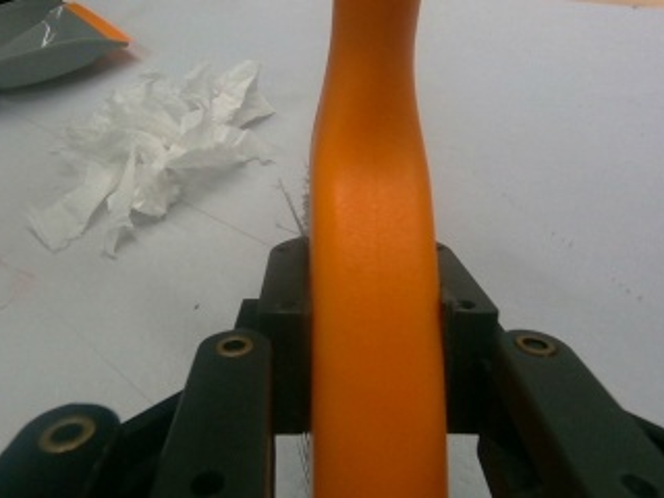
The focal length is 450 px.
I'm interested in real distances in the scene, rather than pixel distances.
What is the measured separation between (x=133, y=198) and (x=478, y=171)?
195 millimetres

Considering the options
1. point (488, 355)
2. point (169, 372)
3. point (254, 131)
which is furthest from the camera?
point (254, 131)

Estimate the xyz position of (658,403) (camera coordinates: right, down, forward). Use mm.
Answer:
(115, 54, 161)

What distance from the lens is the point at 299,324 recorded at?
77mm

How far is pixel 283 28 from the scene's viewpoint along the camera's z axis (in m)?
0.39

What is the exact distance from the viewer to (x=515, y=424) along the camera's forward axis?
6.4cm

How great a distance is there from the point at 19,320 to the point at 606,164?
1.039 feet

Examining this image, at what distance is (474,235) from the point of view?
8.67 inches

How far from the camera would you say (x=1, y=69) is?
36.9cm

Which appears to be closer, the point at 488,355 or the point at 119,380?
the point at 488,355

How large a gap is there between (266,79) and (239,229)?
15.2 centimetres

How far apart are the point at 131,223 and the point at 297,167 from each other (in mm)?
104

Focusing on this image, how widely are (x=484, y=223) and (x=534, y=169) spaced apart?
0.153 ft

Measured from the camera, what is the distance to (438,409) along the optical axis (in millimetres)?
75

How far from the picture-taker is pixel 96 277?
0.793ft

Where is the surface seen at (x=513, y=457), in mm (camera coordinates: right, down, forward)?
(27, 31, 67)

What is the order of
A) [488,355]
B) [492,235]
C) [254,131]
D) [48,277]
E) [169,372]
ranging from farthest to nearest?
[254,131] → [48,277] → [492,235] → [169,372] → [488,355]

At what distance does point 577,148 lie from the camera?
246 mm

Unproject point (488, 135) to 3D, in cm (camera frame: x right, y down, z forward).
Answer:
(9.0, -6.5, 26.4)

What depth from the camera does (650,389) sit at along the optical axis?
164mm

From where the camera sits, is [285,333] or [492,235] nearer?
[285,333]

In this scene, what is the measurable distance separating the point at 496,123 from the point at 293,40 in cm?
19.7

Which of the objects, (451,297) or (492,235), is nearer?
(451,297)
